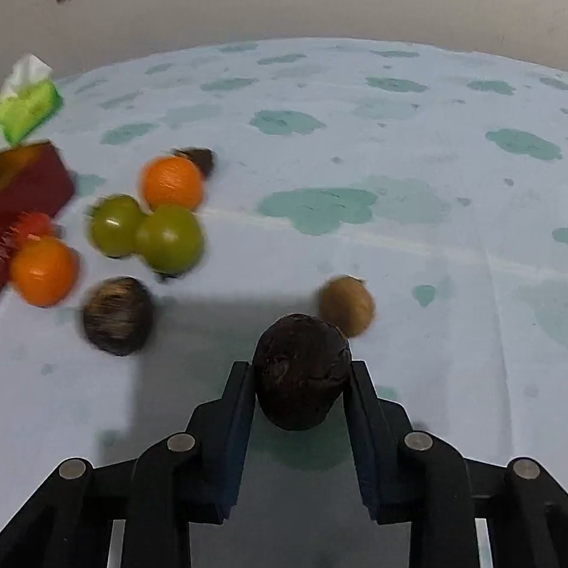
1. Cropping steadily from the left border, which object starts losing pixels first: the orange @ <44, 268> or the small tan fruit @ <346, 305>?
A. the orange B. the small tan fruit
A
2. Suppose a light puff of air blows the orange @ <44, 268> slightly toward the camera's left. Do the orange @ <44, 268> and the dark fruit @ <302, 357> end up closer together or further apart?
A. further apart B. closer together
A
